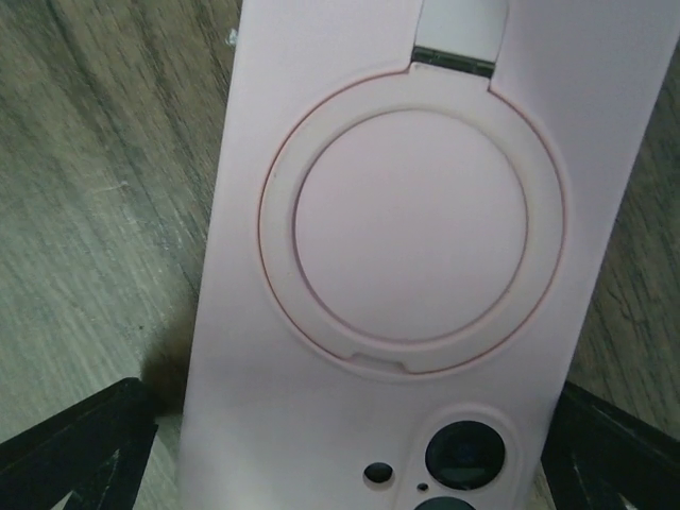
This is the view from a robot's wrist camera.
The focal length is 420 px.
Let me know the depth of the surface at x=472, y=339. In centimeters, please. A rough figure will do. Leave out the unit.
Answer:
8
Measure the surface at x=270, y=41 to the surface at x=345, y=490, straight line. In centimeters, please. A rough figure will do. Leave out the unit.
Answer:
9
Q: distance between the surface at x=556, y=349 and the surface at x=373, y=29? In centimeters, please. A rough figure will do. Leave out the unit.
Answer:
7
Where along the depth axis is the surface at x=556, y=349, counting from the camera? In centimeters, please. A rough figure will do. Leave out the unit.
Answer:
8
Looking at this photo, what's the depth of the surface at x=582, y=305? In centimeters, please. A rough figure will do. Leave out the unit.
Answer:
8
